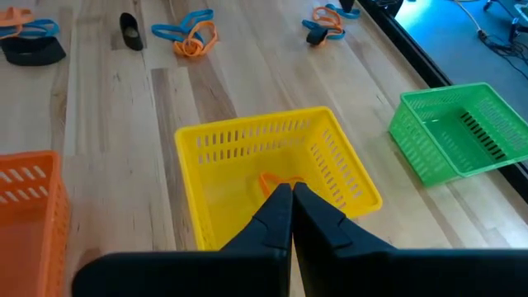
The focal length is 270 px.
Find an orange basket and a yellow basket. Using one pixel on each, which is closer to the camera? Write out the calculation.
Orange basket: pixel (34, 196), depth: about 21.4 cm
Yellow basket: pixel (286, 144), depth: about 29.2 cm
Compare the depths: 21.4 < 29.2
Closer: orange basket
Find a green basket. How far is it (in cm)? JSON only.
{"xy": [459, 131], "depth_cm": 37.1}
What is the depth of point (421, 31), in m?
2.334
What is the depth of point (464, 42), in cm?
236.7
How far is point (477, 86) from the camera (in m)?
0.349
